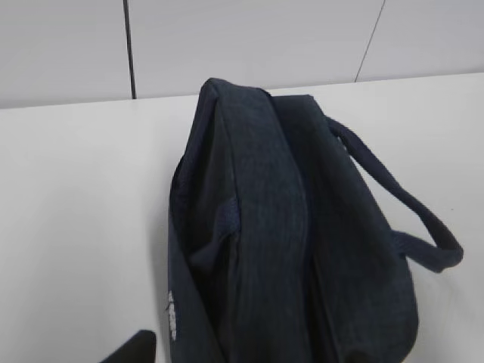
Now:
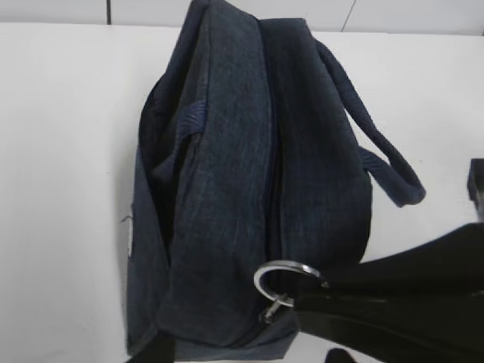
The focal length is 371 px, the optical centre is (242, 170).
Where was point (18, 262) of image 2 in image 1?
[68, 345]
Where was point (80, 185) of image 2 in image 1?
[123, 261]
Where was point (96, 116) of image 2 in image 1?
[134, 188]
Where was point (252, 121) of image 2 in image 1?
[281, 207]
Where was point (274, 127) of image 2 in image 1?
[304, 209]
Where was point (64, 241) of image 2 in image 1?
[110, 321]
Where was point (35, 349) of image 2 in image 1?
out of view
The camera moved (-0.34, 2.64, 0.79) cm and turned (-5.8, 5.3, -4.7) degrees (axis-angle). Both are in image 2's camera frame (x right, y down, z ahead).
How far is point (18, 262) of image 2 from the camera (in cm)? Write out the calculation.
Match in image 1: (68, 345)
Lens distortion: small
With the camera's turn undone = (68, 345) rotated by (5.8, -5.3, 4.7) degrees = (20, 292)
Parallax in y = 292 - 262 = 30 px
Pixels from centre = 292 - 170 = 122 px
Depth = (focal length * move down - pixels from centre * move ahead) / parallax = (371 * 2.64 - 122 * 0.79) / 30 = (979.44 - 96.38) / 30 = 883.06 / 30 = 29.4 cm
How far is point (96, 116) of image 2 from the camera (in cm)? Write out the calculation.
Match in image 1: (134, 188)
Lens distortion: small
With the camera's turn undone = (134, 188) rotated by (5.8, -5.3, 4.7) degrees = (96, 140)
Parallax in y = 140 - 116 = 24 px
Pixels from centre = 140 - 170 = -30 px
Depth = (focal length * move down - pixels from centre * move ahead) / parallax = (371 * 2.64 - (-30) * 0.79) / 24 = (979.44 - (-23.7)) / 24 = 1003.14 / 24 = 41.8 cm
